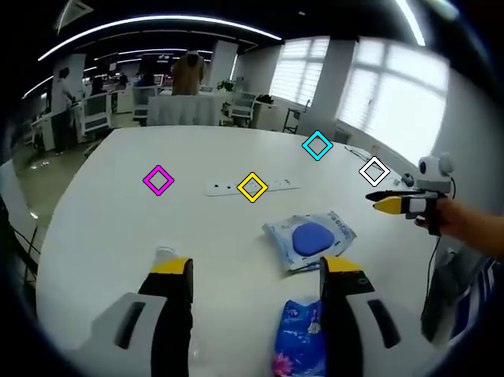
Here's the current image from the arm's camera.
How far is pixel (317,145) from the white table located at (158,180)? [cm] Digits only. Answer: 101.1
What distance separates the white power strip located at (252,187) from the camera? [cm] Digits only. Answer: 46.0
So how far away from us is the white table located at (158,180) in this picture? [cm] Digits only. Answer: 38.2
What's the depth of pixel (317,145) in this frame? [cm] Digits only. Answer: 107.7
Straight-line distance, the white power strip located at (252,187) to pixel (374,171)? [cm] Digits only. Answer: 103.0
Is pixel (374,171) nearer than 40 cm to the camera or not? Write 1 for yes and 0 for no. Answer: 0
